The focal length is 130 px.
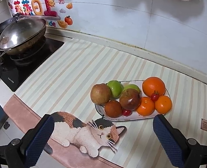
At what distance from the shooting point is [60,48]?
66.8 cm

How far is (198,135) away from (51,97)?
602mm

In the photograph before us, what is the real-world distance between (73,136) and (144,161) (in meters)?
0.243

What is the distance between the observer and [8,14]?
0.842m

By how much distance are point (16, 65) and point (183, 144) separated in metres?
0.786

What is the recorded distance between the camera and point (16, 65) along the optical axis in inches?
23.49

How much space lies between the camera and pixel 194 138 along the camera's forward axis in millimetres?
346

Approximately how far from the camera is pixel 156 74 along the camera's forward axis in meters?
0.538

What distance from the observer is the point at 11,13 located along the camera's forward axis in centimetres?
83.7

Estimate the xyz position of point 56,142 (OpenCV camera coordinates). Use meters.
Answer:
(-0.154, 0.195, 0.369)

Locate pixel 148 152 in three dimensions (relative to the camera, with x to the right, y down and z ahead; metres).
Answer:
(0.142, 0.219, 0.342)

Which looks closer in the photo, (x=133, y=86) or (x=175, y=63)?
(x=133, y=86)

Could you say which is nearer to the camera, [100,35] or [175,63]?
[175,63]

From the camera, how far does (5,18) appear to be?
2.770 ft

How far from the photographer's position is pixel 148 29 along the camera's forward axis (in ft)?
1.592

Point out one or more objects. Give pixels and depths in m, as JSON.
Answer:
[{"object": "fruit plate", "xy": [143, 117], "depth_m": 0.394}]

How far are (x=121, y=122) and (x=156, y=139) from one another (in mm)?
135

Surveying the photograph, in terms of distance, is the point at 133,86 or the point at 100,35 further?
the point at 100,35
